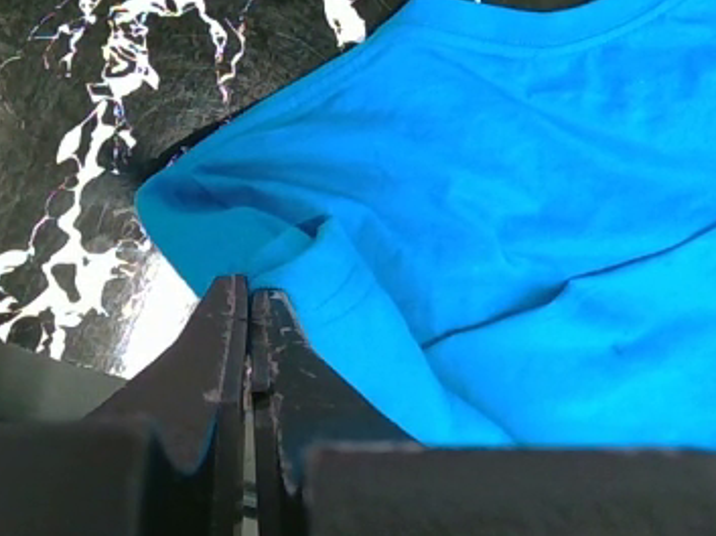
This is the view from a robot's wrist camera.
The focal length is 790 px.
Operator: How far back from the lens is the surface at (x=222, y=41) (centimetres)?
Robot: 31.4
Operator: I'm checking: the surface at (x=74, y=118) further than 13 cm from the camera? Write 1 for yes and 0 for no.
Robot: 1
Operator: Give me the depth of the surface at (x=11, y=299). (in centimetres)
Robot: 30.1
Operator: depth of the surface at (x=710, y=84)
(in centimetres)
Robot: 38.8
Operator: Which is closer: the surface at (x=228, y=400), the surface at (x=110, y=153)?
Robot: surface at (x=228, y=400)
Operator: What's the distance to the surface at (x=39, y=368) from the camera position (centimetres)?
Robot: 31.2
